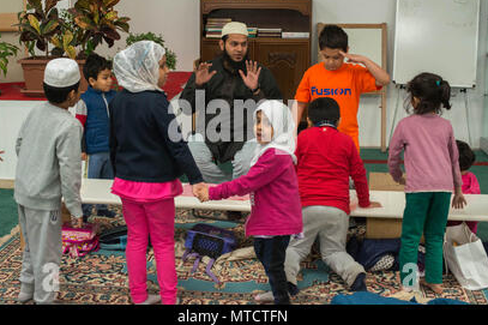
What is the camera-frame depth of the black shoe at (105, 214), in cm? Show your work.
Opposite edges: (96, 211), (115, 214)
Physical size across the line of sight ≈ 13.2 cm
Apparent size = √((115 − 96)² + (214 − 211)²) = 19 px
Focal length ≈ 630 px
Distance from the camera = focal length × physical size ÷ apparent size = 630 × 13.2 ÷ 19 = 437.7 cm
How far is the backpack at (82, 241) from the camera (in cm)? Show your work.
Opposite edges: (61, 239), (99, 240)
Physical size across the line of sight ≈ 22.1 cm
Apparent size = √((99 − 61)² + (240 − 239)²) = 38 px
Distance from the camera = focal length × physical size ÷ apparent size = 630 × 22.1 ÷ 38 = 366.4 cm
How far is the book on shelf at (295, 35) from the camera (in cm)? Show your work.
Opposite edges: (281, 35), (309, 35)
Physical size across the line of sight ≈ 28.6 cm
Apparent size = 309 − 281 = 28 px
Distance from the camera = focal length × physical size ÷ apparent size = 630 × 28.6 ÷ 28 = 643.5 cm
